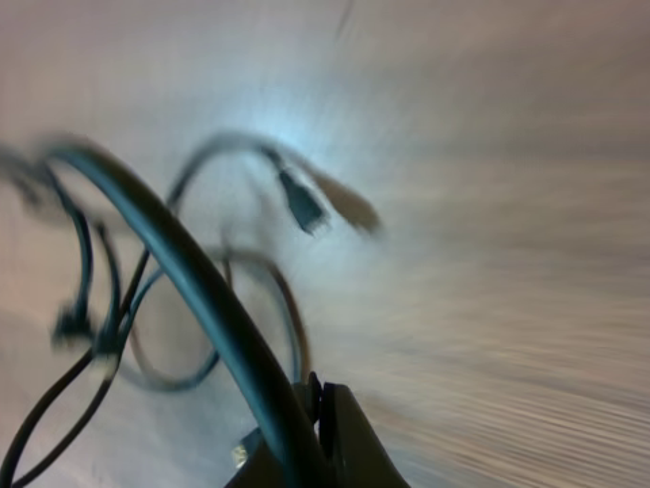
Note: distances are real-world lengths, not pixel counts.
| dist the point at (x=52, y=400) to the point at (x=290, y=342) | 305 mm. |
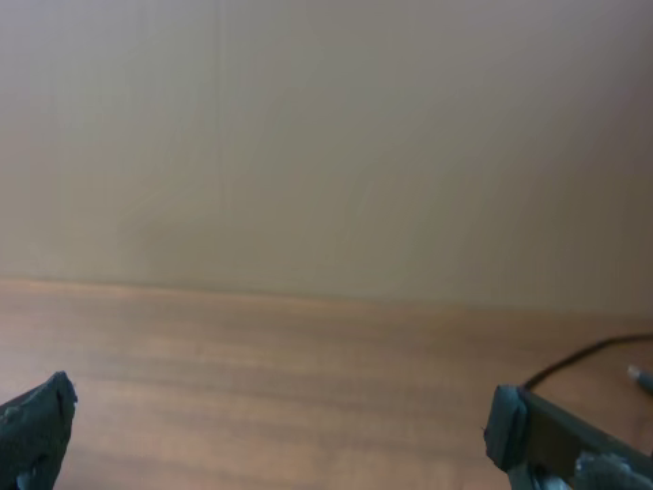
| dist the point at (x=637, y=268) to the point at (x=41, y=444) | 687 mm. |
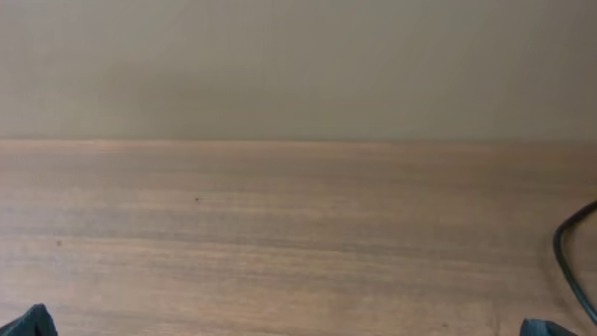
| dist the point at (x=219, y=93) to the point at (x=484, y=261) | 386 mm. |
